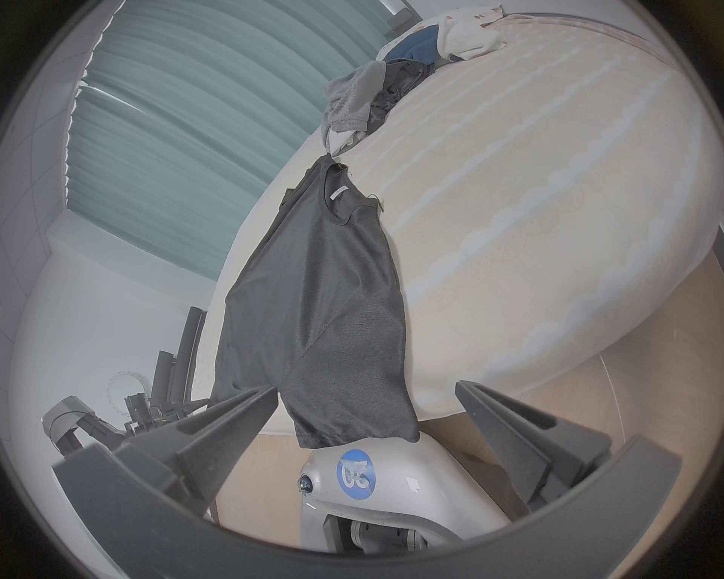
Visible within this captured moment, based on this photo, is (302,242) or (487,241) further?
(302,242)

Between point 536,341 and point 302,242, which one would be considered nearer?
point 536,341

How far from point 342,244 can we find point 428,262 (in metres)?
0.12

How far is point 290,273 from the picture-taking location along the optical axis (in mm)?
316

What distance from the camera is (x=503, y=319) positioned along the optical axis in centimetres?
10.2

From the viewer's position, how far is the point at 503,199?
12.0cm

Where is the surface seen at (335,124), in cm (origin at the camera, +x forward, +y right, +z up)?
(33.2, -5.5, 34.7)

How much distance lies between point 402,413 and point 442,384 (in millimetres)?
38

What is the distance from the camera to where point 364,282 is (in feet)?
0.59

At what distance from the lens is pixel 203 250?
1.90m

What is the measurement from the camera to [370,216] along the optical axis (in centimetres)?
21.6

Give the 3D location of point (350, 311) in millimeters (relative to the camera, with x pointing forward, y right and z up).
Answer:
(177, -10, -20)

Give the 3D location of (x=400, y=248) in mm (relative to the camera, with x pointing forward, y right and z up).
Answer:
(178, 36, 39)

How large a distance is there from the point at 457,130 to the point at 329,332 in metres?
0.28

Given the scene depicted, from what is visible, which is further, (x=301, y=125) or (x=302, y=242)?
(x=301, y=125)

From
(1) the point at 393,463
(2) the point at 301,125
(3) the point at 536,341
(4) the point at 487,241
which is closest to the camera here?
(3) the point at 536,341

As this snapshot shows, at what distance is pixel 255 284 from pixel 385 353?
0.41 metres

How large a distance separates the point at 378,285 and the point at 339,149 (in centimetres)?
39.8

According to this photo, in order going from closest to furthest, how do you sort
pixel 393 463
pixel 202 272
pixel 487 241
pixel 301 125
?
pixel 487 241 → pixel 393 463 → pixel 301 125 → pixel 202 272

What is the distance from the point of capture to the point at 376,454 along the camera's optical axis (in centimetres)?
27.1

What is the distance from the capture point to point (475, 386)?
7.9 centimetres

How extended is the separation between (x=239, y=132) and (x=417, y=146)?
166.9 centimetres

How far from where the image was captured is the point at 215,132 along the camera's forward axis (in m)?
1.02
